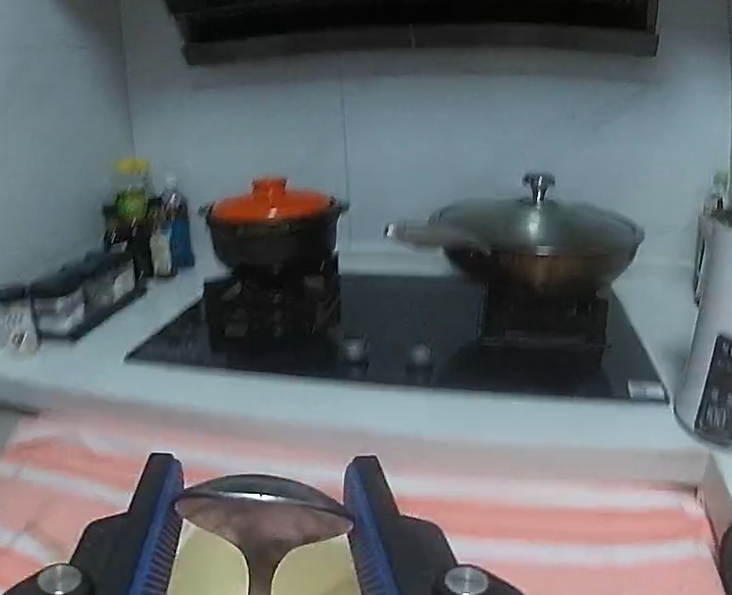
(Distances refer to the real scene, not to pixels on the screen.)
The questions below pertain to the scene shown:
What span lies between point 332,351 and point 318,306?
126 millimetres

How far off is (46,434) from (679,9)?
1.291 meters

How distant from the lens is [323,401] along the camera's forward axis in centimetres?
69.0

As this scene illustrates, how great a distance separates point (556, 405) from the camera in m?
0.668

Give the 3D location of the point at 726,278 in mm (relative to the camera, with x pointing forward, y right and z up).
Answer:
(533, 388, 22)

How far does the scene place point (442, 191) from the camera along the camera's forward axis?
1123 mm

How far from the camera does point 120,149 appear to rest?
1.145 metres

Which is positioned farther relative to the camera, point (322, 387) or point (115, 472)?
point (322, 387)

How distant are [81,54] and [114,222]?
14.08 inches

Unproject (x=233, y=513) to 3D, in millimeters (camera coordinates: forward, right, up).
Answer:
(111, -26, -44)

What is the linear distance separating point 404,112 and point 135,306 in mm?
627

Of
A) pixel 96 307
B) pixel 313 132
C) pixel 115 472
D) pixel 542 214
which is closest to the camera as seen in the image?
pixel 115 472

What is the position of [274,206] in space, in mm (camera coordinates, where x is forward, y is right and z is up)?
(871, -137, 139)

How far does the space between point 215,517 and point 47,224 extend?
1000 mm

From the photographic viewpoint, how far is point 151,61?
44.64 inches

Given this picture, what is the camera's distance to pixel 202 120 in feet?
3.812

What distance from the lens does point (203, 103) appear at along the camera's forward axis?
114.7 cm

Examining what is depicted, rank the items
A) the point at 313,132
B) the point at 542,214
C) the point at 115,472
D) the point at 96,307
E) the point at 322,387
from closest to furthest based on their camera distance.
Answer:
1. the point at 115,472
2. the point at 322,387
3. the point at 542,214
4. the point at 96,307
5. the point at 313,132

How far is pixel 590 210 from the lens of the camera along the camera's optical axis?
84.3 centimetres

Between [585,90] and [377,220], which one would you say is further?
[377,220]

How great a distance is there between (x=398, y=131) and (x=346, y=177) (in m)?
0.143

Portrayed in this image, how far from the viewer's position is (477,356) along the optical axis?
793 mm

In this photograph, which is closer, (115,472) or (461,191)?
(115,472)
